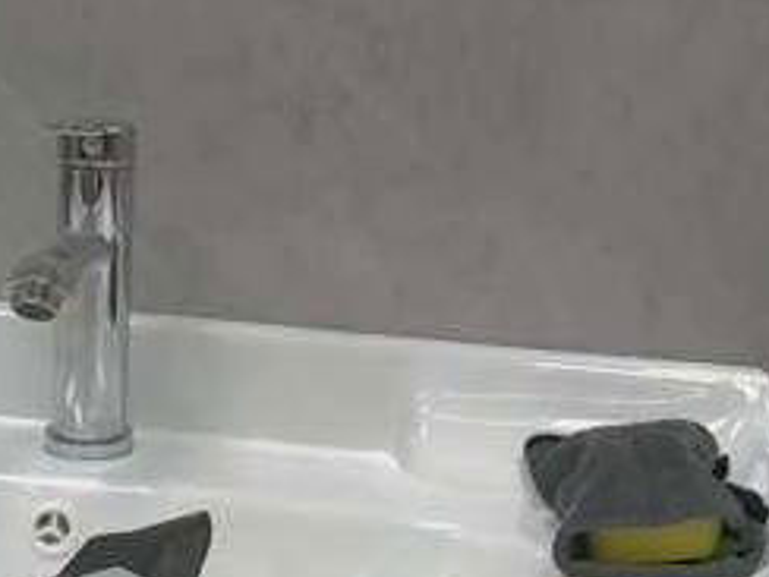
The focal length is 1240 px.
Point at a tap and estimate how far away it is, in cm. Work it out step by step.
Pixel: (99, 152)
Endpoints: (66, 455), (70, 124)
Apparent span = √((70 − 66)² + (455 − 124)²) = 331 px
Real span ≈ 18.9 cm
Depth = focal length × real span ÷ apparent span = 1240 × 18.9 ÷ 331 = 70.8 cm
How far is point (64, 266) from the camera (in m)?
0.62
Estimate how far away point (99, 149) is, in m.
0.67
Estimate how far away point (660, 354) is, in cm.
77.9
